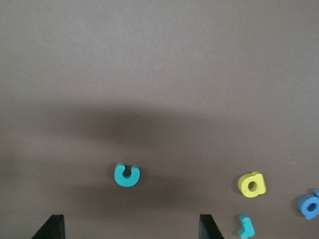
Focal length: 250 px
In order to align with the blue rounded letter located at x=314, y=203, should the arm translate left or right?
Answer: right
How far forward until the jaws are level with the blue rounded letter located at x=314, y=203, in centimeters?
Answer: 10.1
